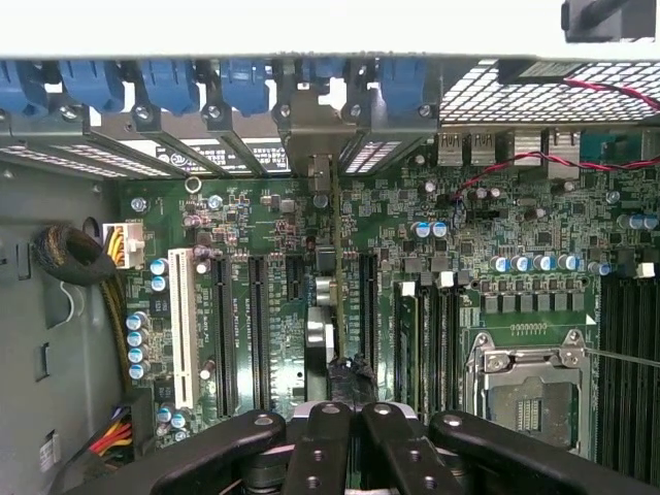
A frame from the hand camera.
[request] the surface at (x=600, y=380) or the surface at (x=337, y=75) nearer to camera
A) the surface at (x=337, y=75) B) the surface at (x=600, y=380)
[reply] A
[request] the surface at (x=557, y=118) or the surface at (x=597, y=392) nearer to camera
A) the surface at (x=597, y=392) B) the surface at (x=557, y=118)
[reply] B
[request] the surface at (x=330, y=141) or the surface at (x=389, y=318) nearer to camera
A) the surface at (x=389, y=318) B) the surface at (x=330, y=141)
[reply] B
